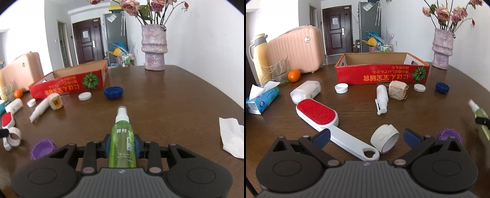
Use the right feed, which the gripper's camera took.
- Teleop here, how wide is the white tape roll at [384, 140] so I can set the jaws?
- about 4.2 cm
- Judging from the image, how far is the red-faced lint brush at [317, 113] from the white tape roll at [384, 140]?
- about 14.8 cm
